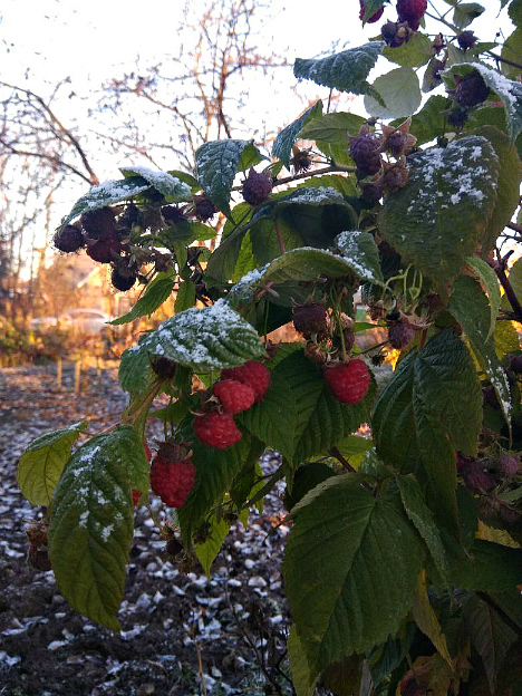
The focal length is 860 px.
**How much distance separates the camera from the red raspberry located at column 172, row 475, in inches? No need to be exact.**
About 13 in

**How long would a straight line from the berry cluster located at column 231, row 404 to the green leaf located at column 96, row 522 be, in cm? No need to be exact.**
About 6 cm

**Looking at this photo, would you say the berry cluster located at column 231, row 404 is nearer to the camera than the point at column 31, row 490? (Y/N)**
Y

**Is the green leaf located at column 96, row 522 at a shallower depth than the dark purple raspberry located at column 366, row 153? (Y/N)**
Y

